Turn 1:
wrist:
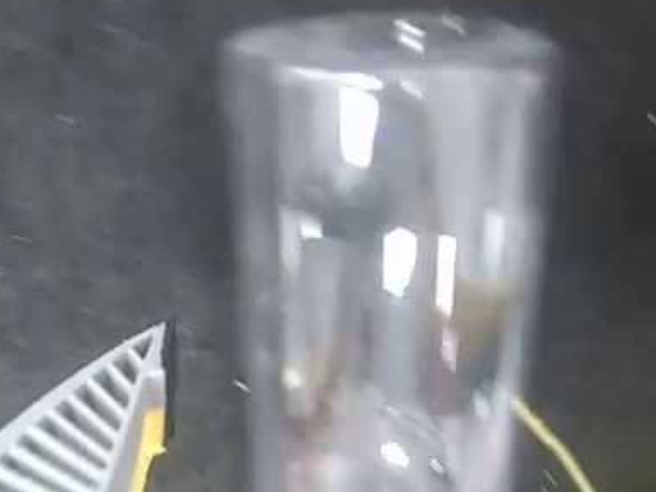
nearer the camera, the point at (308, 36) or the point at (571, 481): the point at (308, 36)
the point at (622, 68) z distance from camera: 12.6 centimetres
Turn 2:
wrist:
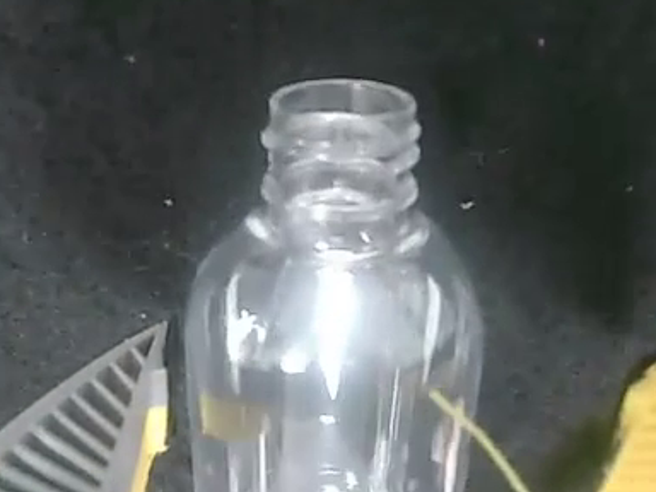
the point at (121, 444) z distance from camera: 10.1 centimetres
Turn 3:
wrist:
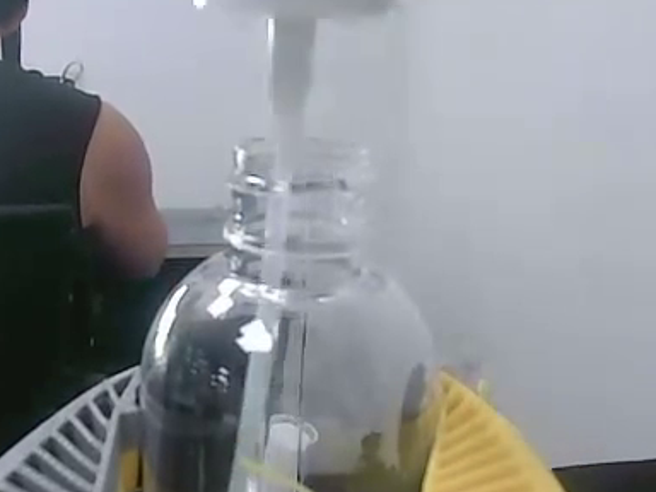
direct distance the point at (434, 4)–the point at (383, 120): 20.6 centimetres
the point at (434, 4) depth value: 127.0 centimetres
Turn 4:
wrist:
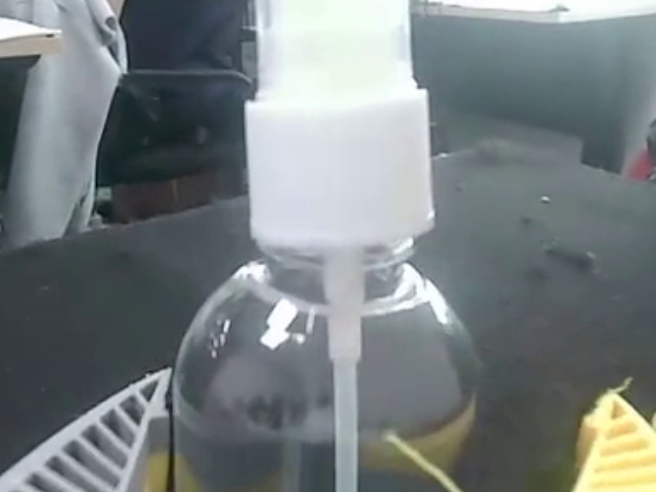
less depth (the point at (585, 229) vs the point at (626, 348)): the point at (626, 348)
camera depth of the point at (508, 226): 41.8 centimetres
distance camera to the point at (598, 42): 206.1 centimetres
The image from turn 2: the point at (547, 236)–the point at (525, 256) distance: 0.5 centimetres
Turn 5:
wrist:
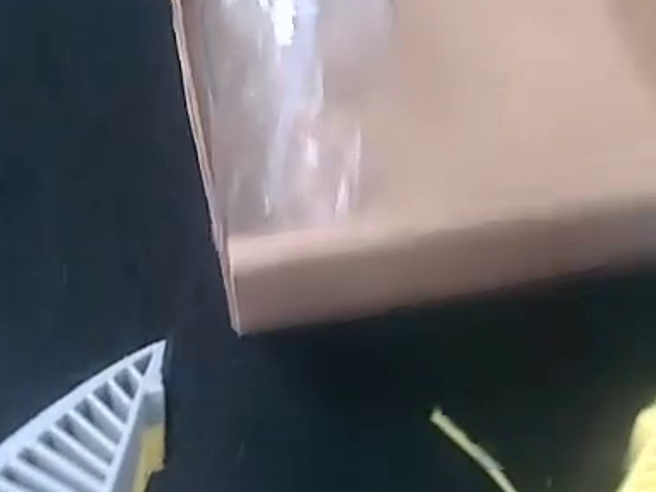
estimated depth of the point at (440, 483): 20.9 centimetres
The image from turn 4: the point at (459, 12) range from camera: 210.1 centimetres
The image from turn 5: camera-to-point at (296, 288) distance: 19.4 centimetres
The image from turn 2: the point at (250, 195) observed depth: 12.1 centimetres
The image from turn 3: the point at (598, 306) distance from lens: 119.2 centimetres
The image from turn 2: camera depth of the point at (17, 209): 12.0 centimetres
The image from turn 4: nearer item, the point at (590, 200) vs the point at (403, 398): the point at (403, 398)
